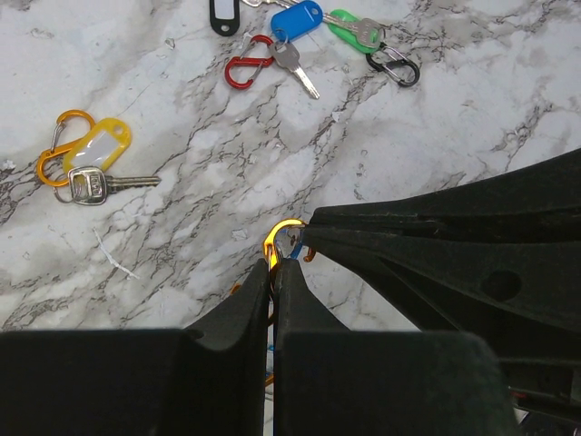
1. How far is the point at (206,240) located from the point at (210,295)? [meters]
Straight line: 0.038 m.
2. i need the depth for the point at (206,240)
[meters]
Estimated at 0.246 m.
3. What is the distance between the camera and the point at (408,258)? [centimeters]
The depth is 10.9 cm.
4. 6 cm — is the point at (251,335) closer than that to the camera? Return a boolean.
false
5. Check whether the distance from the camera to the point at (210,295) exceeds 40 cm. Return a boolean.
false
